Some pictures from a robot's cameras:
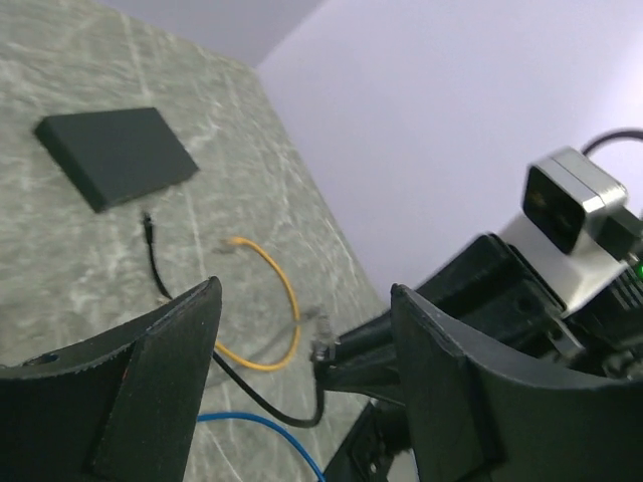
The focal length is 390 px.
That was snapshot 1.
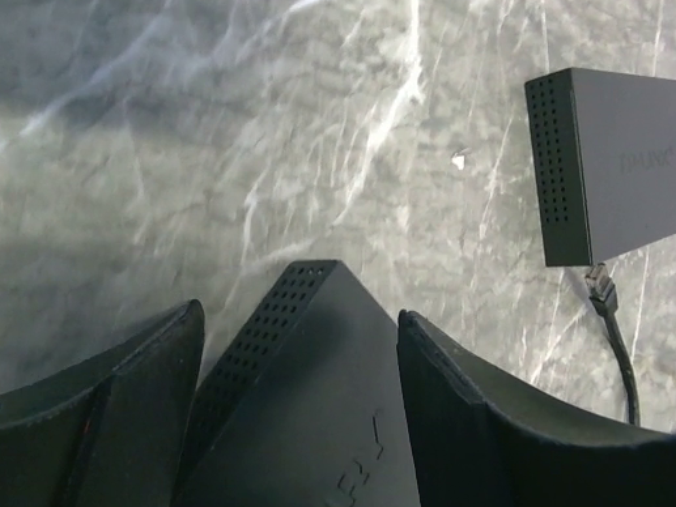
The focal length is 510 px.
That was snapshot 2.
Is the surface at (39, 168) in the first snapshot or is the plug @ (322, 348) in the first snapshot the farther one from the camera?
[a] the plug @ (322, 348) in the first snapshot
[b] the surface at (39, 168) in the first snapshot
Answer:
b
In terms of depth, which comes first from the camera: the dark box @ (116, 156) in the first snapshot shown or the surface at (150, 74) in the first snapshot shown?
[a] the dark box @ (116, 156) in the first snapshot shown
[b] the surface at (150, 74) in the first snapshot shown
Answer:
a
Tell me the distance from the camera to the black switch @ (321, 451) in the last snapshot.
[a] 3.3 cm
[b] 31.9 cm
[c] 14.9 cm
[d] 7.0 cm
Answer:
c
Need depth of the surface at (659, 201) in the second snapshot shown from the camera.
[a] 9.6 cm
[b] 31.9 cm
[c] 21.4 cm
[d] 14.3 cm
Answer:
b
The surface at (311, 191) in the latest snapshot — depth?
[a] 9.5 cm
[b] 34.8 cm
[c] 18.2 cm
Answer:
c
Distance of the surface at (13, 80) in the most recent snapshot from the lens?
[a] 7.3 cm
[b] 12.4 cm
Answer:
b
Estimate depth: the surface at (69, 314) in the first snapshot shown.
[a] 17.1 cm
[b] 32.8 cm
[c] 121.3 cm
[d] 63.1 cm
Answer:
b
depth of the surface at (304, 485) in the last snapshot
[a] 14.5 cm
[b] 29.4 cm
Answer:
a
